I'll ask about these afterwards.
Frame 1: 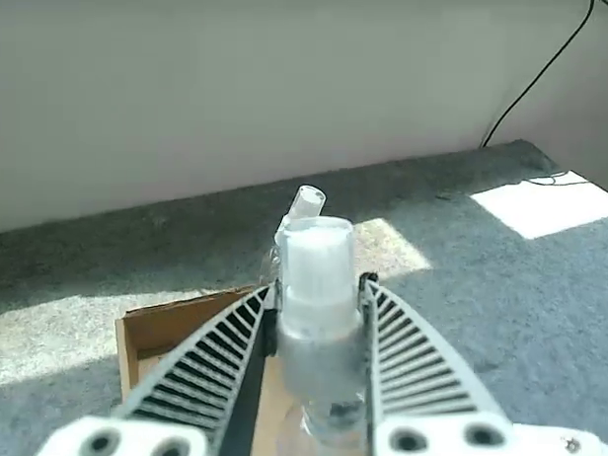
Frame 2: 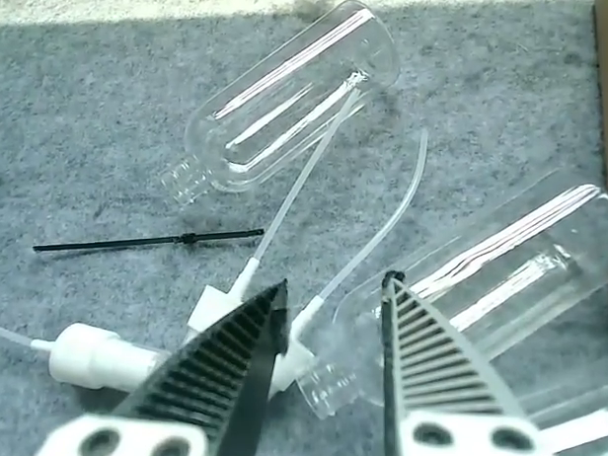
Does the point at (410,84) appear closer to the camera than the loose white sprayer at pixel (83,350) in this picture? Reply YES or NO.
NO
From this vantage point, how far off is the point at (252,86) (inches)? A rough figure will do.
Its depth is about 9 inches.
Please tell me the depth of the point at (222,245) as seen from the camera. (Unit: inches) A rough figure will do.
8 inches, roughly.
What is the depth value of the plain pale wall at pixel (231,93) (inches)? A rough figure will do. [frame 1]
Close to 17 inches.
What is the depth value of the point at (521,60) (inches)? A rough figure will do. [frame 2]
8 inches from the camera.
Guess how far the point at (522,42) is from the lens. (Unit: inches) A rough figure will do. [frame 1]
Its depth is about 22 inches.
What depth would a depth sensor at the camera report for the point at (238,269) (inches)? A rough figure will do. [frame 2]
I'd say 7 inches.
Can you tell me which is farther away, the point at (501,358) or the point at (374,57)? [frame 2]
The farther one is the point at (374,57).
